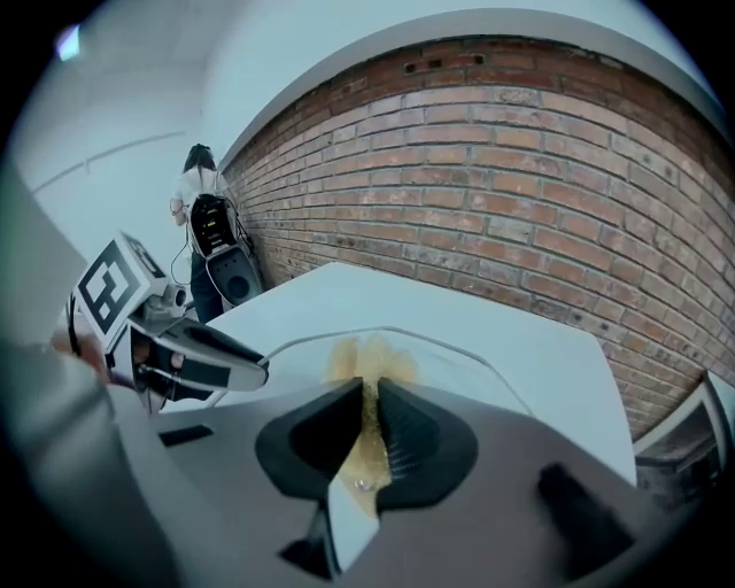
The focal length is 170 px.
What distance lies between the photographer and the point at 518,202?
32.3 centimetres

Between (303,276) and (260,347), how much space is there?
293 millimetres

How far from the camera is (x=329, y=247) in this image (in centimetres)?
81.1

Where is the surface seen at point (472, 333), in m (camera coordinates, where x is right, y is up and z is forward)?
(0.194, -0.073, 0.292)

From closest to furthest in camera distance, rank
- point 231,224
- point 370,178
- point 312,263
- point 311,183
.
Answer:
1. point 370,178
2. point 311,183
3. point 312,263
4. point 231,224

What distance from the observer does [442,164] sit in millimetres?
390

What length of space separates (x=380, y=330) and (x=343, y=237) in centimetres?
53.0

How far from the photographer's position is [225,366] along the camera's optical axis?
0.12m

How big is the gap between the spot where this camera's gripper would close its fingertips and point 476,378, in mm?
204

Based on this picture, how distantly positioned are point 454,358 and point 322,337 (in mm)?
226

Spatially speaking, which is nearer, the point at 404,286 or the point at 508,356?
the point at 508,356

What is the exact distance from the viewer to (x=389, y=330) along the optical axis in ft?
1.03

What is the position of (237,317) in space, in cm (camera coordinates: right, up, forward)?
(-30.6, -5.3, 34.7)

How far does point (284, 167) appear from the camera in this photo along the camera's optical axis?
0.77 meters

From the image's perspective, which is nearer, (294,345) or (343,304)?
(294,345)

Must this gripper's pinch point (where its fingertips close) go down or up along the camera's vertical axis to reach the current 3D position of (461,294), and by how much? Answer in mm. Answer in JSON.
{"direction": "up", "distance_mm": 53}

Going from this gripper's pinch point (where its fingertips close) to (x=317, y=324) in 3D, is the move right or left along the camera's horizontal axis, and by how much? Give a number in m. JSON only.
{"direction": "left", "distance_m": 0.094}

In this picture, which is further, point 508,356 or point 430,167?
point 430,167

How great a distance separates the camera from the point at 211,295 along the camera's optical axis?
1.10m

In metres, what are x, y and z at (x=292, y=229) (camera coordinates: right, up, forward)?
(-0.450, 0.387, 0.943)

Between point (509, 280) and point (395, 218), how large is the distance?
0.40 m

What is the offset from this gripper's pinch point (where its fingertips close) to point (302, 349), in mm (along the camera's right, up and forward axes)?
(-105, -40, 170)

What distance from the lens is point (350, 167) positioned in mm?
556

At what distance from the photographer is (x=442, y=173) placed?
40.2cm

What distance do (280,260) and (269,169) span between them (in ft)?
2.04

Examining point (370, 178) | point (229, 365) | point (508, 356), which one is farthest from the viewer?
point (370, 178)

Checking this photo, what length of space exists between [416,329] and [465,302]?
165mm
